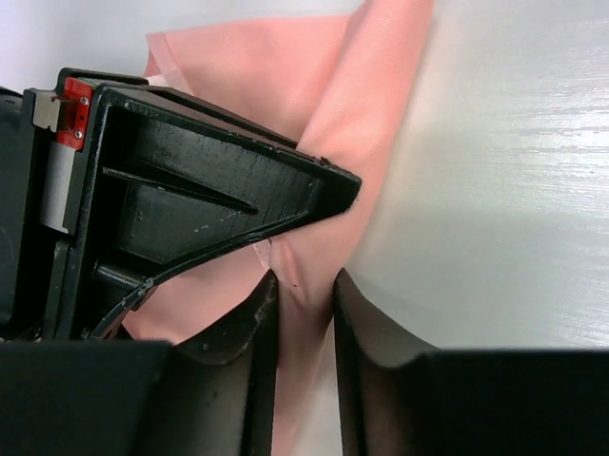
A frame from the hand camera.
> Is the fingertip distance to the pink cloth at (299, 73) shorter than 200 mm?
yes
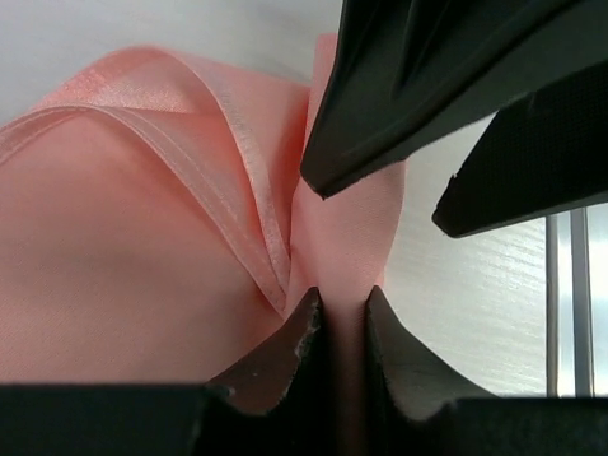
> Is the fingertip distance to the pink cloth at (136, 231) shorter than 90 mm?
yes
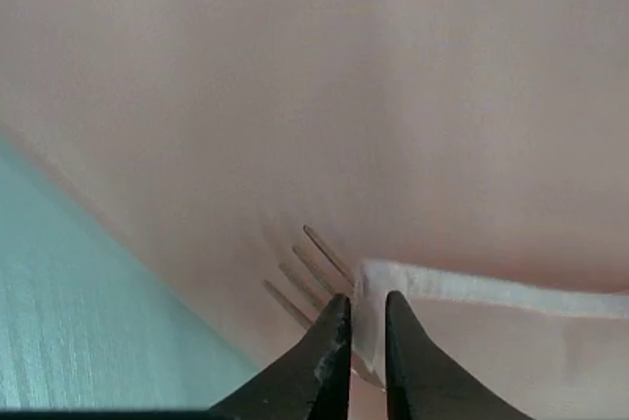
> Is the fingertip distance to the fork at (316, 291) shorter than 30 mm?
no
